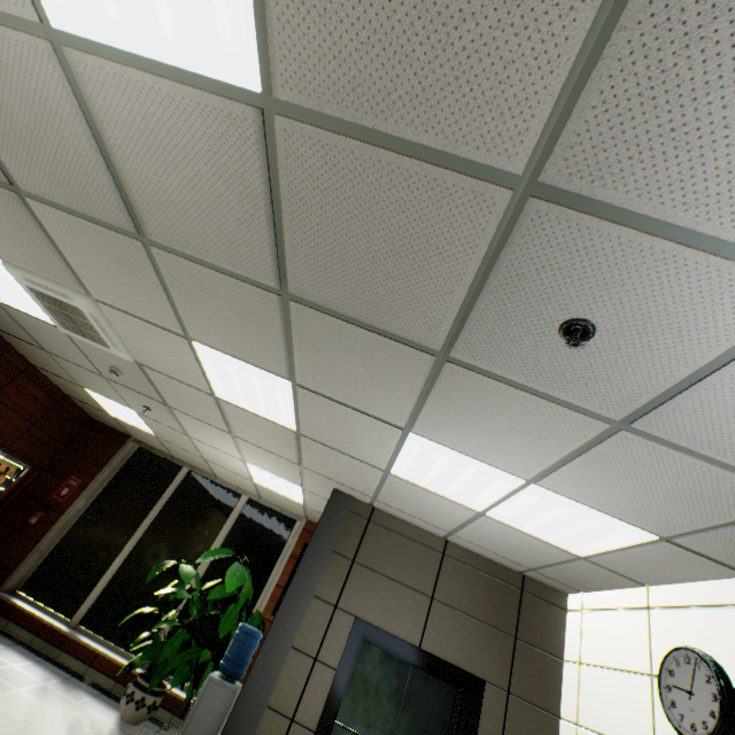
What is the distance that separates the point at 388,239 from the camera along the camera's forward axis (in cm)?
163

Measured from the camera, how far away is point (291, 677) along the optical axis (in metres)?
3.74

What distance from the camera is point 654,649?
309 cm

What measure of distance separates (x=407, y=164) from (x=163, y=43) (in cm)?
101

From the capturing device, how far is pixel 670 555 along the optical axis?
110 inches

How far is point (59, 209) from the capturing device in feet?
8.02

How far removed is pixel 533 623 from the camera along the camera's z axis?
4.26 metres

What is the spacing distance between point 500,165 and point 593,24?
1.26 ft

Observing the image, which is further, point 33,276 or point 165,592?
point 165,592

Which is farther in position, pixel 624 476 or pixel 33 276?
pixel 33 276

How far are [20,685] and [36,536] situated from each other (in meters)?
2.75

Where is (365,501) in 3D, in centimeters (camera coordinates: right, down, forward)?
(-2, 173, 476)

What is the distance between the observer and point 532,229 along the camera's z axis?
4.47 feet

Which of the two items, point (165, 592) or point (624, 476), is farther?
point (165, 592)

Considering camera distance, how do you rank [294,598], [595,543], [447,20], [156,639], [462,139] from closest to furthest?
[447,20]
[462,139]
[595,543]
[294,598]
[156,639]

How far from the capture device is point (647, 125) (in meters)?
1.03

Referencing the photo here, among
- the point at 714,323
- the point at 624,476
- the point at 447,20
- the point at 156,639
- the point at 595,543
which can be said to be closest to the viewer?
the point at 447,20

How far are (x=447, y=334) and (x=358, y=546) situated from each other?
3.51 m

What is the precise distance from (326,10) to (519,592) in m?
5.39

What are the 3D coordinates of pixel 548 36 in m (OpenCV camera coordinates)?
(0.48, -0.88, 0.97)

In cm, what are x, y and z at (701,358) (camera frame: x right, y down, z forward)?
(136, -4, 150)

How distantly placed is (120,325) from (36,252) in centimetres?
82

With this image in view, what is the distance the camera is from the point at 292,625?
13.0 feet
